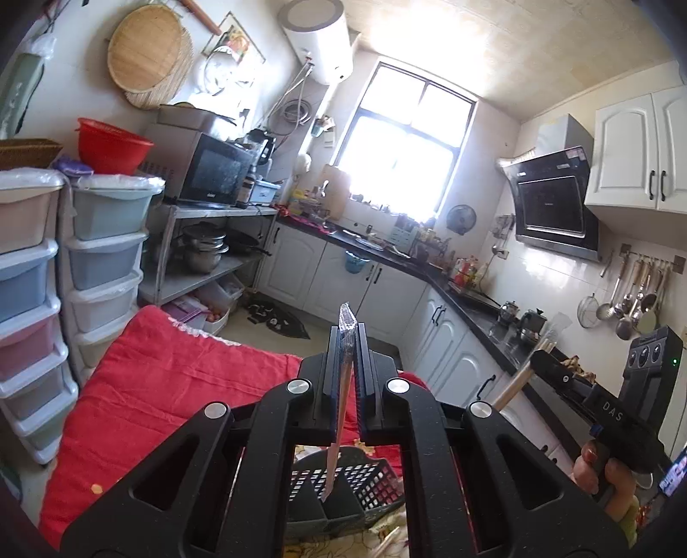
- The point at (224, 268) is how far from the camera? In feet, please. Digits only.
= 4.7
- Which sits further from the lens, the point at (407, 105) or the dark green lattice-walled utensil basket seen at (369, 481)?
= point at (407, 105)
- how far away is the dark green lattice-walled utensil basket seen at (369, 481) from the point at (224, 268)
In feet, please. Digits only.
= 4.5
